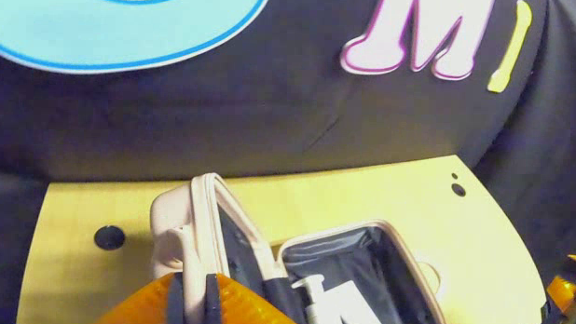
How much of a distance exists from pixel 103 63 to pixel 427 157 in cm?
76.5

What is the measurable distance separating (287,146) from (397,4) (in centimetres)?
28.8

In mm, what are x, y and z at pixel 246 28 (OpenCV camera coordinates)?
(-32, -140, 255)

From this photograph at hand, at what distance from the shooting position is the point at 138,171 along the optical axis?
0.45 metres

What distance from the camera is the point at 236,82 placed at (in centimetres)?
31.3

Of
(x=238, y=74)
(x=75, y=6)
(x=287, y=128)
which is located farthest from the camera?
(x=287, y=128)

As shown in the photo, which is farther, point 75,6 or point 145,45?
point 145,45

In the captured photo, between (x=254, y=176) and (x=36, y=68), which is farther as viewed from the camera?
(x=254, y=176)

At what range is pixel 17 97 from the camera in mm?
214

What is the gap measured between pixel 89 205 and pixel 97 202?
0.02 metres

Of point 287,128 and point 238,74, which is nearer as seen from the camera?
point 238,74

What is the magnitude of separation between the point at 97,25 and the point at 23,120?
17.7 cm

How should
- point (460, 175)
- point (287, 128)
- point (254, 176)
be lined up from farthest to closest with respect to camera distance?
point (460, 175) > point (254, 176) > point (287, 128)

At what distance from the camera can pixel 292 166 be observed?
546 mm

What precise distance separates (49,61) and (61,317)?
0.42m

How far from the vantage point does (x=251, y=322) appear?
10.0 cm

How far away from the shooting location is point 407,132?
22.34 inches

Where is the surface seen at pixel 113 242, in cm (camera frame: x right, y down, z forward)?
(-28.8, 16.5, 43.8)

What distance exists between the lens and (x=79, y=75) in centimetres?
22.8

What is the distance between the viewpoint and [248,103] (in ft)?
1.15

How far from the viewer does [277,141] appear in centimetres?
44.9

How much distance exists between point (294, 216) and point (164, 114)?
36.3 centimetres

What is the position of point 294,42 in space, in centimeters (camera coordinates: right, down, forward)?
(1.2, -13.9, 29.3)
